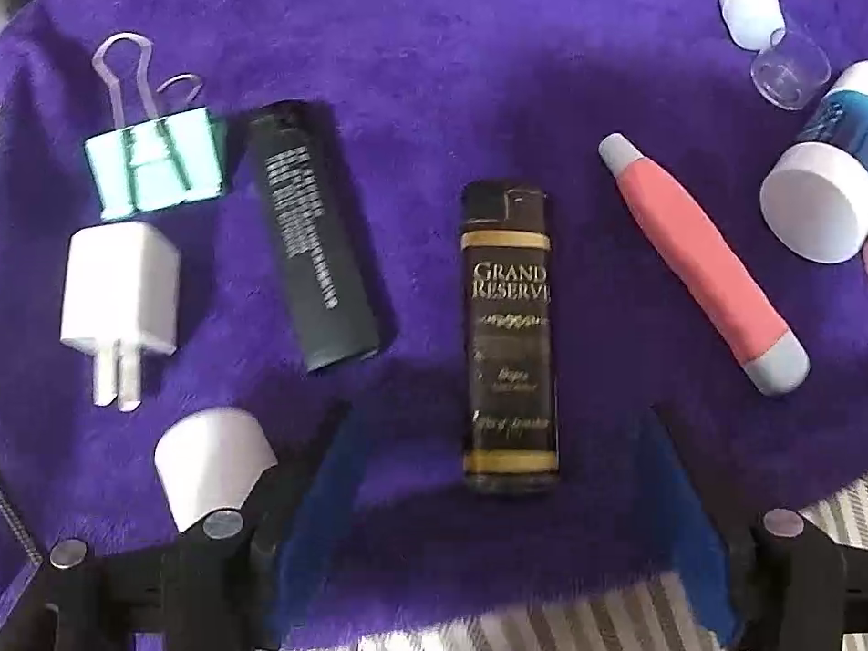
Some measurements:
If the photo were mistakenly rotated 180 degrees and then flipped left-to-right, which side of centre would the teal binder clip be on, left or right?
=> left
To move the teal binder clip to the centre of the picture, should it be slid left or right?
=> right
